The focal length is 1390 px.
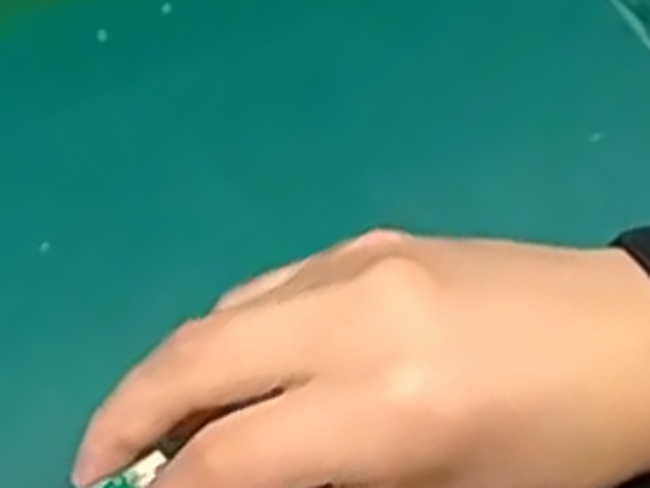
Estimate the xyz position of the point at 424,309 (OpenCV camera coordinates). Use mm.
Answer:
(22, 15, 323)

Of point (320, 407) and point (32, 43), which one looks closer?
point (320, 407)

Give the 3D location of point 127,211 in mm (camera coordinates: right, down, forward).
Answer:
(-63, -10, 445)

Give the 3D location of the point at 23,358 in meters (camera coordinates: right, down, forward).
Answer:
(-0.093, 0.035, 0.423)

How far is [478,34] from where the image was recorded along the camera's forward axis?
0.493m

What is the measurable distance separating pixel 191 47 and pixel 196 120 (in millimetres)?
29

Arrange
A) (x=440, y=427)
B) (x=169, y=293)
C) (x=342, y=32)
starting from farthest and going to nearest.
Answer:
(x=342, y=32) → (x=169, y=293) → (x=440, y=427)

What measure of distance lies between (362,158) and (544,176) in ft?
0.196

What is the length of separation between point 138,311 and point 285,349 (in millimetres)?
121

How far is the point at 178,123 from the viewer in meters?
0.461

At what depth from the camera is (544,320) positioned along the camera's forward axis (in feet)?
1.106

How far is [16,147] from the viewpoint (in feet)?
1.476

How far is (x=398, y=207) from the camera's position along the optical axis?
0.460 meters

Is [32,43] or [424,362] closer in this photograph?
[424,362]

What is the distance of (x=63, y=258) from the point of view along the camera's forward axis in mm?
436

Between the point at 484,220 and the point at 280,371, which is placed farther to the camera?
the point at 484,220

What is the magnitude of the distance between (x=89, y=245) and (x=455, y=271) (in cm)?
14.7

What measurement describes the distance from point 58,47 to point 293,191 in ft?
0.316

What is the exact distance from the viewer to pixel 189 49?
475 mm

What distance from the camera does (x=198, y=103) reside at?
46.6 centimetres

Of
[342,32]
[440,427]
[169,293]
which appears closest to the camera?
[440,427]

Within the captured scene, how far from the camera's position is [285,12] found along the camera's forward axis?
1.610 feet

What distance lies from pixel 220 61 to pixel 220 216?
0.060m
